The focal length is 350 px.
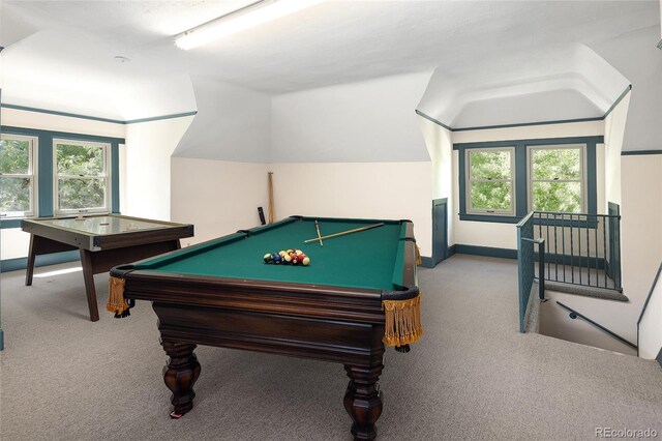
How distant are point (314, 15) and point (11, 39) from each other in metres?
2.65

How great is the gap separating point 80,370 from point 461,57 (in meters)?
4.50

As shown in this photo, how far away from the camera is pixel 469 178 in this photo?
6.40m

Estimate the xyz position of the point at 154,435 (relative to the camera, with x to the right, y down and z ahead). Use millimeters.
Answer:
(-879, 1069, 1753)

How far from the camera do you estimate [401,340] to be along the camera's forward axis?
1.35 m

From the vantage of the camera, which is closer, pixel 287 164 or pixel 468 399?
pixel 468 399

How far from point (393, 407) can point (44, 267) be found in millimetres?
5582

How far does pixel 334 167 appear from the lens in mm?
6086

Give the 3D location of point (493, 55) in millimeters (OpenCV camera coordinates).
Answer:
(1781, -1803, 3846)

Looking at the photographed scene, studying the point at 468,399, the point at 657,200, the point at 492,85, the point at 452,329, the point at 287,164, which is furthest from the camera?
the point at 287,164

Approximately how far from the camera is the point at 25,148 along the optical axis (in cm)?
509

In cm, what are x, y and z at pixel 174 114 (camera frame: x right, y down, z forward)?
(-229, -155, 513)

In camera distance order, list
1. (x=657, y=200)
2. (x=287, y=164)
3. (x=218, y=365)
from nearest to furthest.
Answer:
(x=218, y=365) < (x=657, y=200) < (x=287, y=164)

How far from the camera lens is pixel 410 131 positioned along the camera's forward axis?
5027 millimetres

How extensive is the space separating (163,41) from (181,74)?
102 cm

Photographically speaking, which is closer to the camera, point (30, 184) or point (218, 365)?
point (218, 365)

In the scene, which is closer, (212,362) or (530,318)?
(212,362)

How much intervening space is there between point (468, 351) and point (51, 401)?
2736 mm

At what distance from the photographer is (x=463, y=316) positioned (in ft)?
11.2

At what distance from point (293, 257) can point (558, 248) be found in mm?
5283

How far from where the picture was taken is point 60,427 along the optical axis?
5.96ft

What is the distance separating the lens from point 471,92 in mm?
5414

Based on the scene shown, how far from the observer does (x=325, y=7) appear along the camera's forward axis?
2789 mm
